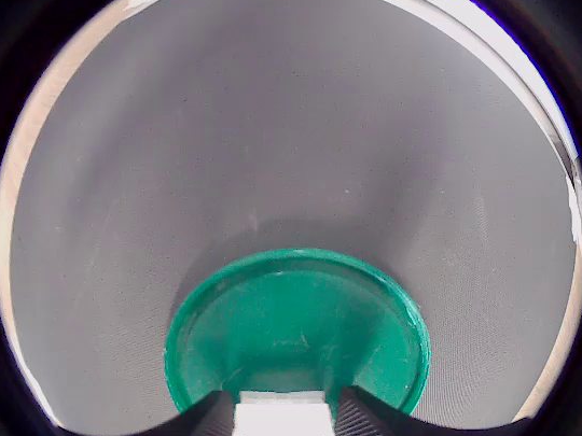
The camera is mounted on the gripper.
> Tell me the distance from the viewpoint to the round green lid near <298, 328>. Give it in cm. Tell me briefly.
I'd estimate 8.2 cm.
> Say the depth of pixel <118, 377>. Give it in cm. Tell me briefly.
Its depth is about 8.2 cm.
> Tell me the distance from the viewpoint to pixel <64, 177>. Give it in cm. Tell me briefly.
That's 9.1 cm.
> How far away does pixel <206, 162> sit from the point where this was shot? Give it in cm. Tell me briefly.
9.1 cm from the camera.
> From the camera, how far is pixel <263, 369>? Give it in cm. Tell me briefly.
Looks like 8.1 cm.
